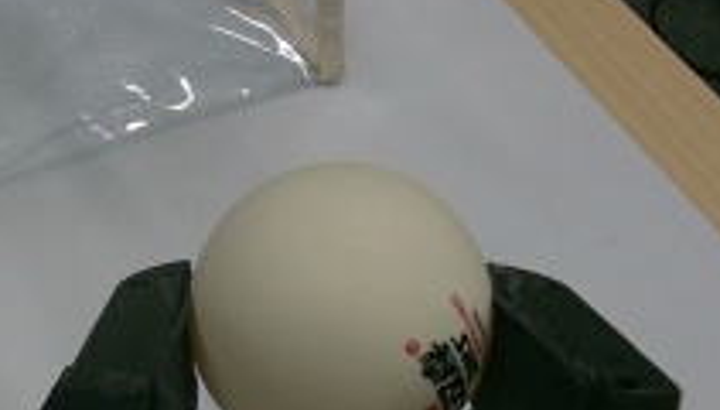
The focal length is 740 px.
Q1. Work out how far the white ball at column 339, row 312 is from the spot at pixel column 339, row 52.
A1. about 23.1 centimetres

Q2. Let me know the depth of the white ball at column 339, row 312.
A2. about 7.7 centimetres

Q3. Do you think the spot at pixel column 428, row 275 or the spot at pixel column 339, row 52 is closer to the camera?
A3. the spot at pixel column 428, row 275

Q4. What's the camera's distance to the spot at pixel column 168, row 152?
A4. about 26.2 centimetres

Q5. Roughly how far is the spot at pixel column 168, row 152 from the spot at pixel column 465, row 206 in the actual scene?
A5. about 11.2 centimetres

